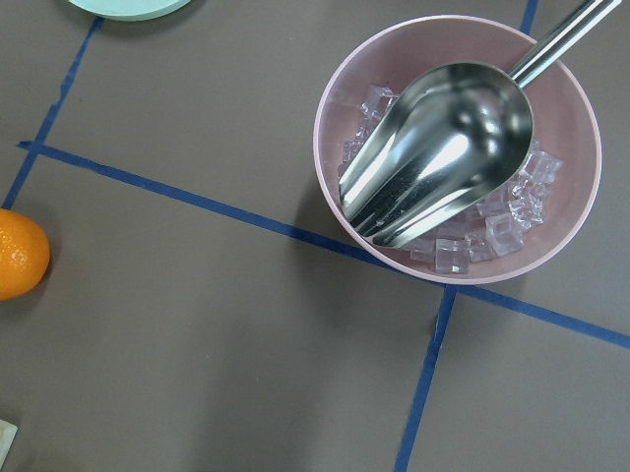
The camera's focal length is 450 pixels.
Distance (the surface at column 570, row 284, the surface at column 299, row 360):
24.0cm.
camera range to the surface at column 110, row 332:
39.0cm.
the surface at column 347, row 270 vs the surface at column 541, row 60 nearer camera:
The surface at column 541, row 60.
the surface at column 110, row 332 ↔ the surface at column 347, row 270 distance:
21.1cm.
point-to-point distance the surface at column 541, row 60–the surface at column 171, row 184:
31.6cm.
depth at the surface at column 171, row 184:
41.6cm.
distance from camera to the surface at column 409, row 53:
36.2cm.
